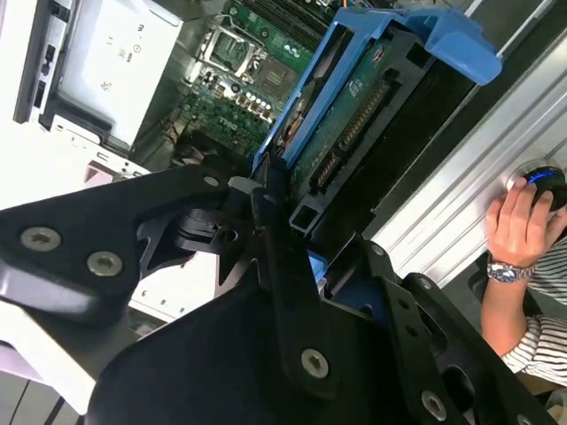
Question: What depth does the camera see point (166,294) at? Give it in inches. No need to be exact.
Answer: Looks like 27 in.

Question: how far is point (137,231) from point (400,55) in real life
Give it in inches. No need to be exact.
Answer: Approximately 3 in.

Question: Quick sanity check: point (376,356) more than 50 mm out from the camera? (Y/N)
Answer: Y.

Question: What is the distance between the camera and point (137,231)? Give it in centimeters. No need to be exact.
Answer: The depth is 9 cm.

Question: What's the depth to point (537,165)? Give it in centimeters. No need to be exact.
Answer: About 50 cm from the camera.

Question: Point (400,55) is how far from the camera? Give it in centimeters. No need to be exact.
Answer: Estimated at 10 cm.

